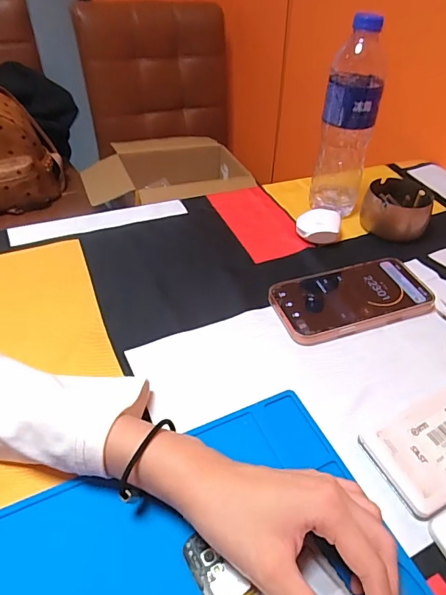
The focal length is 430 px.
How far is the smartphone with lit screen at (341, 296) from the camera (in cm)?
44.4
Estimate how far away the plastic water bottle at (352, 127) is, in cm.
52.6
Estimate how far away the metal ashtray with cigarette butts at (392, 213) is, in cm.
56.4
